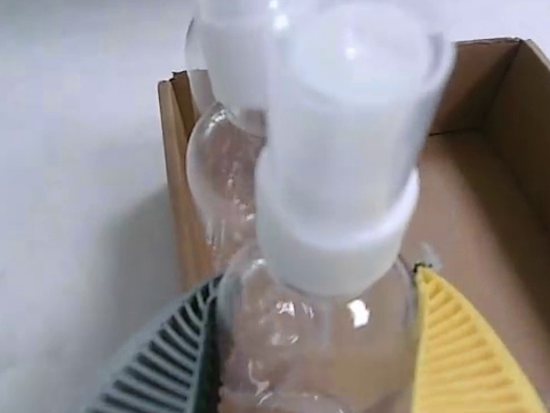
Operator: What distance is the surface at 52,320 from the camera at? Report lengths in cm.
Robot: 20.1 cm
Operator: Is the surface at 129,16 less than 70 cm away from where the picture was taken?
Robot: yep
Operator: Is the surface at 32,326 more distant from the camera than 50 cm?
Robot: nope
Operator: Find the distance between the surface at 126,217 and the camera. Report lengths in cm.
Robot: 23.5 cm
Operator: Say which is more distant from the camera: the surface at 120,292 or the surface at 492,2.
Robot: the surface at 492,2
